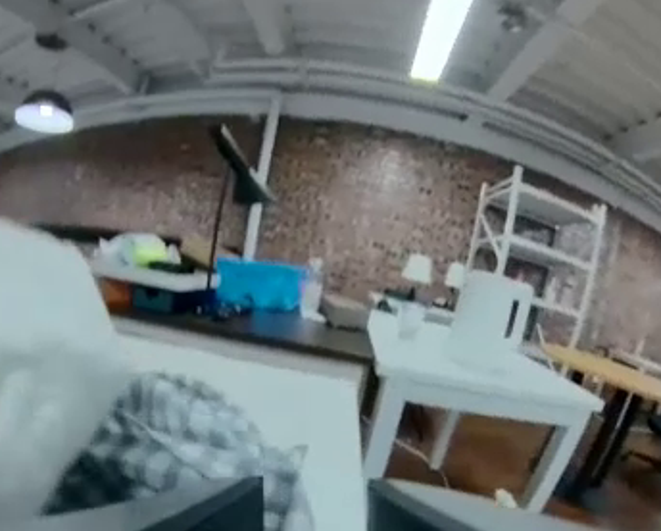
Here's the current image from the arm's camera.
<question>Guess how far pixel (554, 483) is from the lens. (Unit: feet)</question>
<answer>1.7ft</answer>
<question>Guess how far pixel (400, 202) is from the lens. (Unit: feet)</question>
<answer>9.3ft</answer>
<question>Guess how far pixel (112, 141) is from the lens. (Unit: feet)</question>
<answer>10.1ft</answer>
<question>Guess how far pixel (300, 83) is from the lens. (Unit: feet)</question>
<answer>9.2ft</answer>
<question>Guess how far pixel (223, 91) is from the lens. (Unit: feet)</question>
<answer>9.2ft</answer>
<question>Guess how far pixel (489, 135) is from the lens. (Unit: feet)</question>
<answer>9.0ft</answer>
